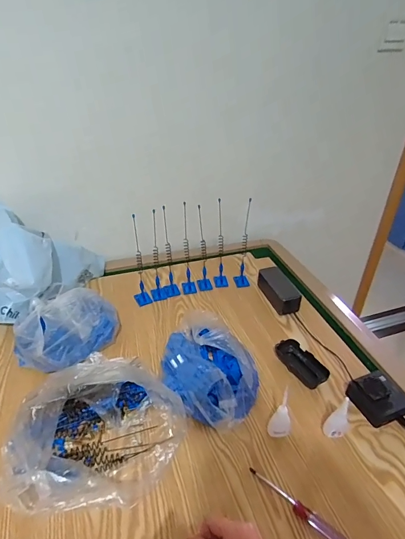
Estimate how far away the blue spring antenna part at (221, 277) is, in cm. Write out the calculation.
Opposite edges: (217, 199), (225, 287)
Physical size ≈ 21.7 cm
Apparent size = sqrt((225 - 217)^2 + (287 - 199)^2) = 88 px
Focal length ≈ 350 px
Distance = focal length * physical size / apparent size = 350 * 21.7 / 88 = 86.3 cm
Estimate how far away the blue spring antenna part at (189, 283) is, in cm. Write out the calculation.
Opposite edges: (183, 201), (195, 293)
Physical size ≈ 22.2 cm
Apparent size = sqrt((195 - 183)^2 + (293 - 201)^2) = 93 px
Distance = focal length * physical size / apparent size = 350 * 22.2 / 93 = 83.5 cm
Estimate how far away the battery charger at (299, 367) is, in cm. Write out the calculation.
Opposite edges: (280, 341), (322, 383)
Physical size ≈ 11.7 cm
Apparent size = sqrt((322 - 280)^2 + (383 - 341)^2) = 59 px
Distance = focal length * physical size / apparent size = 350 * 11.7 / 59 = 69.4 cm
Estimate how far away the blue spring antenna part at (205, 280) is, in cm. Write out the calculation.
Opposite edges: (197, 206), (209, 291)
Physical size ≈ 20.8 cm
Apparent size = sqrt((209 - 197)^2 + (291 - 206)^2) = 86 px
Distance = focal length * physical size / apparent size = 350 * 20.8 / 86 = 84.7 cm
